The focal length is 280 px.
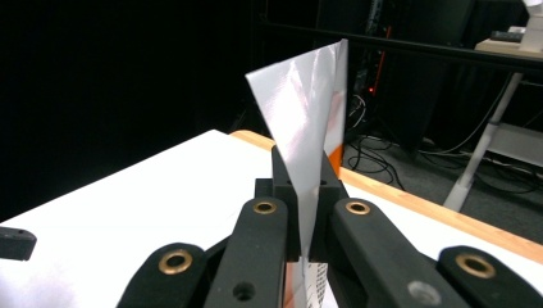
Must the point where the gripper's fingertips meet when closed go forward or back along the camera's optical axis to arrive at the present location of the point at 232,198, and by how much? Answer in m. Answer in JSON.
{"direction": "forward", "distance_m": 0.255}

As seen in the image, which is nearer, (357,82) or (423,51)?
(423,51)

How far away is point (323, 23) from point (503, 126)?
938 mm

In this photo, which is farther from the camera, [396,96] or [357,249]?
[396,96]

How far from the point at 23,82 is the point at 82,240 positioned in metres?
0.649

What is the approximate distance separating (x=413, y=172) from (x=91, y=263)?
5.408 ft

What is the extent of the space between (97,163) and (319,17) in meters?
1.065

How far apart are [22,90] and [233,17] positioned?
2.626 ft

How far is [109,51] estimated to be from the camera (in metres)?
0.845

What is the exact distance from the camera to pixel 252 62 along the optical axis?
1328 millimetres

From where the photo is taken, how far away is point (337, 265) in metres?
0.075

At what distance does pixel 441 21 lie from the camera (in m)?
1.264

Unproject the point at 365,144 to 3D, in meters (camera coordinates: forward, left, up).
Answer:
(1.867, -0.635, 0.063)

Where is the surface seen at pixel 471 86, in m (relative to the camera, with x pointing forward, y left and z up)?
(1.539, -1.119, 0.373)

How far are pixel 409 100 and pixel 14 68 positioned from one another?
160.0 centimetres

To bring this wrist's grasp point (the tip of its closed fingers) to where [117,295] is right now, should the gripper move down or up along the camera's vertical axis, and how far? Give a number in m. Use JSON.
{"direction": "down", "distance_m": 0.122}

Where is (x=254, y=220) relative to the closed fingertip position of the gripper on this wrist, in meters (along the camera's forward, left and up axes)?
(-0.044, 0.013, -0.010)

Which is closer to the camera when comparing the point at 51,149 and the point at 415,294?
the point at 415,294

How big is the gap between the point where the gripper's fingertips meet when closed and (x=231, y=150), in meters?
0.367

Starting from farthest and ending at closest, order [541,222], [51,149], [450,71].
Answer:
1. [450,71]
2. [541,222]
3. [51,149]

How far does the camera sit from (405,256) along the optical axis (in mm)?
55

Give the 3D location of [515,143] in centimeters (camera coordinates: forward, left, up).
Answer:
(123.9, -109.6, 4.8)

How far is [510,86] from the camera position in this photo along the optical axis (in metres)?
1.146

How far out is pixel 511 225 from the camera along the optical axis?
1252mm

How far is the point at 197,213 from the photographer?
0.342m

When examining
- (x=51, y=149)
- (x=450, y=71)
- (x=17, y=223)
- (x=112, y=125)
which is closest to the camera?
(x=17, y=223)

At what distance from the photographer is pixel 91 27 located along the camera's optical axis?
2.582ft
